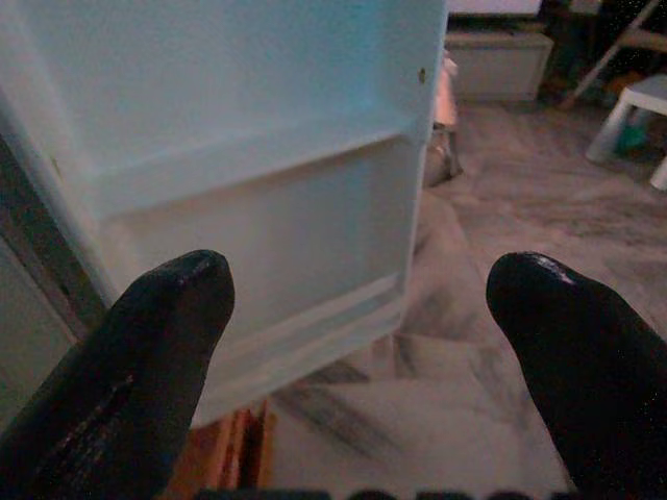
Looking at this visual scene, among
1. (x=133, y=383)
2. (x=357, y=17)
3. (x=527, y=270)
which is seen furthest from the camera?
(x=357, y=17)

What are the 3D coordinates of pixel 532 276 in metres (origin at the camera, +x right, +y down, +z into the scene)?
(0.042, 0.006, 0.090)

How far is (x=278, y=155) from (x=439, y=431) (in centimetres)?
67.9

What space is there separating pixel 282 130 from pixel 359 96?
0.312 ft

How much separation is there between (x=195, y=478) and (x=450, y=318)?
664mm

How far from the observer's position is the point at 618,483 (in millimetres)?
63

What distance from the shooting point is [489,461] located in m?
0.796

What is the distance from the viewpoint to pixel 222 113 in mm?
384

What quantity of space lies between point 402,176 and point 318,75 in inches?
5.51

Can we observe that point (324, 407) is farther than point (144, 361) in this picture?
Yes

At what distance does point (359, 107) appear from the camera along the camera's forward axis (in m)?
0.457

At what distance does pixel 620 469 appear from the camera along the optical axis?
6.3 centimetres

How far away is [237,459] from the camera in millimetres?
686

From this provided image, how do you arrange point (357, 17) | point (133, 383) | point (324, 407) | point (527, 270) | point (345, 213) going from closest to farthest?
1. point (133, 383)
2. point (527, 270)
3. point (357, 17)
4. point (345, 213)
5. point (324, 407)

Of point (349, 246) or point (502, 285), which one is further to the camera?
point (349, 246)

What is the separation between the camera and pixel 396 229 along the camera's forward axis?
1.702ft

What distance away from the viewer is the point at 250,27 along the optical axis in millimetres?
358

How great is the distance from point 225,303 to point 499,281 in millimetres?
66

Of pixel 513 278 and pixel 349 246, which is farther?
pixel 349 246

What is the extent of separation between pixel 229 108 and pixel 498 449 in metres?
0.781

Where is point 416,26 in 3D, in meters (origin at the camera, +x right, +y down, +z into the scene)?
(0.072, -0.202, 0.384)

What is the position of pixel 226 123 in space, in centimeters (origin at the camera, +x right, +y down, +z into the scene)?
(-10.1, -11.7, 39.1)

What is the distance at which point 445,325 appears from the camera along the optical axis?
1.008m
